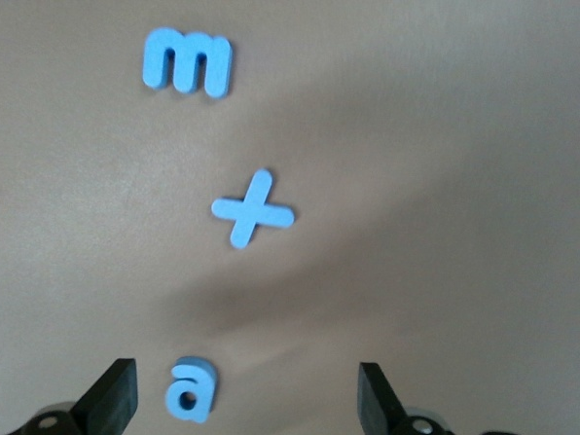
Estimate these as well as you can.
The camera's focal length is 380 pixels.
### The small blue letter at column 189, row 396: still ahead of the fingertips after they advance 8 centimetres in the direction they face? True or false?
False.

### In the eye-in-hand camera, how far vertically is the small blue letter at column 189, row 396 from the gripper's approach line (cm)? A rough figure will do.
Nudge it 3 centimetres down.

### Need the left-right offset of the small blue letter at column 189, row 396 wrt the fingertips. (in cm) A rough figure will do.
Close to 3 centimetres left.

